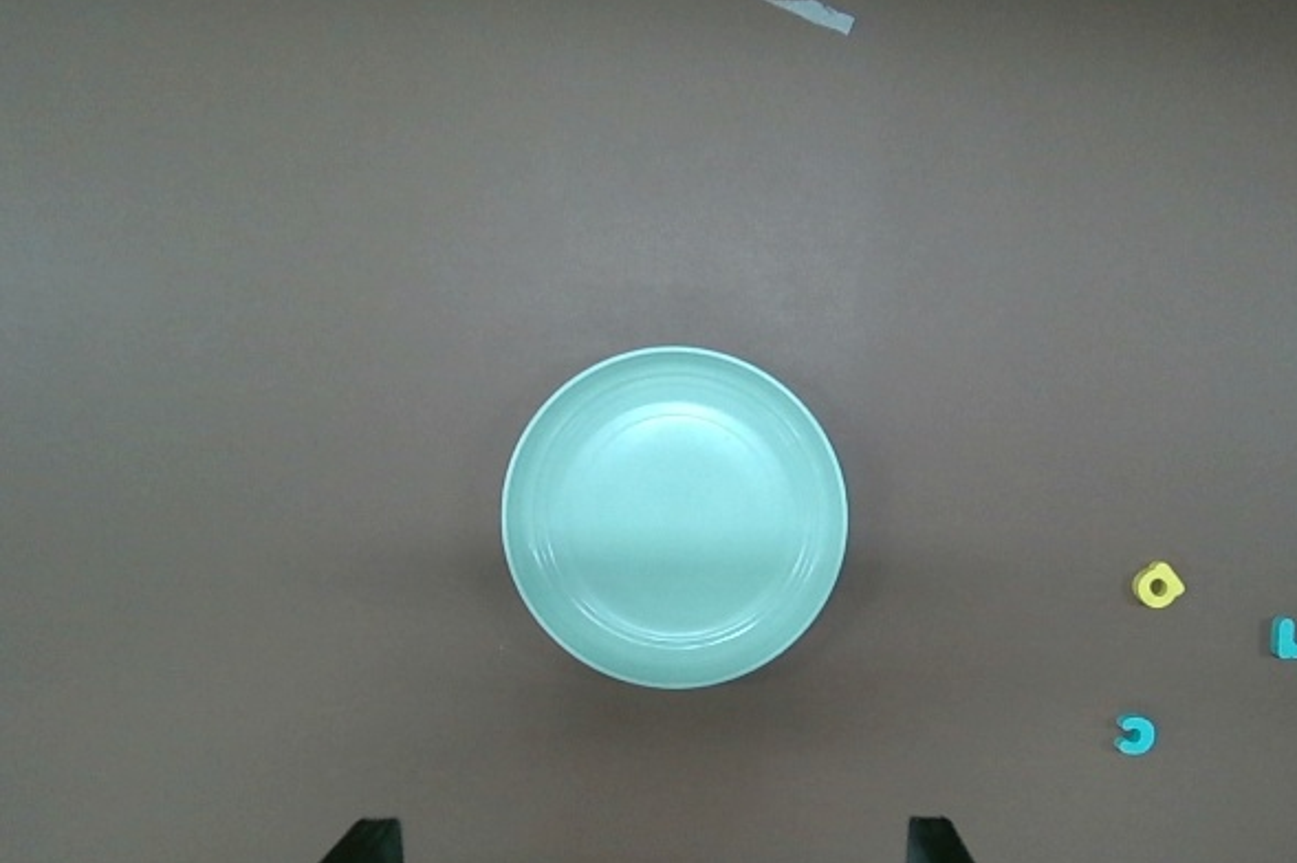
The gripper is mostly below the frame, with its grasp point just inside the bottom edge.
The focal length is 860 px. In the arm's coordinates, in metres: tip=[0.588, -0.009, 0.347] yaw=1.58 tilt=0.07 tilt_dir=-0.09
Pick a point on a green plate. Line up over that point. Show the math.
Green plate: at (677, 492)
Where the gripper would land: (698, 526)
Offset right in the image ≈ -0.012 m
Offset up in the image ≈ 0.021 m
Image right, in the arm's axes = (cos(yaw), sin(yaw)) = (cos(1.58), sin(1.58)) = (-0.009, 1.000)
Image up, in the arm's axes = (-sin(yaw), cos(yaw)) = (-1.000, -0.009)
Move = offset right · image right + offset up · image up = -0.012 · (-0.009, 1.000) + 0.021 · (-1.000, -0.009) = (-0.021, -0.012) m
Target = tip + move = (0.588, -0.009) + (-0.021, -0.012) = (0.567, -0.021) m
Distance to move = √((-0.021)² + (-0.012)²) = 0.024 m
Lined up already (within 0.02 m)? 0.024 ≥ 0.02, so no
